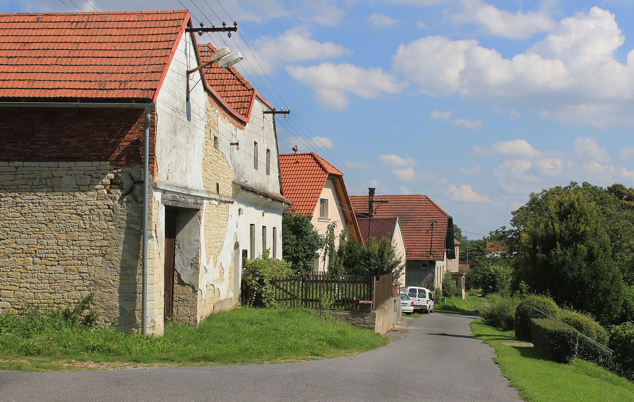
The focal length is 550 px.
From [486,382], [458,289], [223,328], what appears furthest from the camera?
[458,289]

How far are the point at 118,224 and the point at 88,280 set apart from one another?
49.0 inches

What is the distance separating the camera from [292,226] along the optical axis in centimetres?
2441

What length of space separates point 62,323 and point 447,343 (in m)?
11.6

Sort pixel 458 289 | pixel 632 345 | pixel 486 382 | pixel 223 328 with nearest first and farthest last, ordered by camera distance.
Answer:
pixel 486 382 → pixel 223 328 → pixel 632 345 → pixel 458 289

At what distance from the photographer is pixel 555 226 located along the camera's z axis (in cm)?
2453

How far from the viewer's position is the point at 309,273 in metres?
24.4

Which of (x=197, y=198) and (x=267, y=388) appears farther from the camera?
(x=197, y=198)

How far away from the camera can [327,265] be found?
2923 cm

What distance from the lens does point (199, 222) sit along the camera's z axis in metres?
13.7

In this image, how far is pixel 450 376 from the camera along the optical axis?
10594 mm

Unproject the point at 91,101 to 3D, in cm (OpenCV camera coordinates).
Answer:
(-449, -199, 1099)

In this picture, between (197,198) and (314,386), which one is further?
(197,198)

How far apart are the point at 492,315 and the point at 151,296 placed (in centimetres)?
2241

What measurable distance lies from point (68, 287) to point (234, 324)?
4.28 meters

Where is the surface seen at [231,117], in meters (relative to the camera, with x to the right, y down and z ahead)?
(-2.62, -2.56, 16.94)

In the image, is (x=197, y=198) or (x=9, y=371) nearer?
(x=9, y=371)

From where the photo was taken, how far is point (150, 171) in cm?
1106

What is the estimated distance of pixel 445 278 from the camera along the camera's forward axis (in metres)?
54.1

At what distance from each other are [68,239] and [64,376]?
3.40m

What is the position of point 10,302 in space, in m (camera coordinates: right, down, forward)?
(-6.07, 2.02, 10.92)

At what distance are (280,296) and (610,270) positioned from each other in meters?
15.0

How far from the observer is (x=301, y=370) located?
32.9 ft
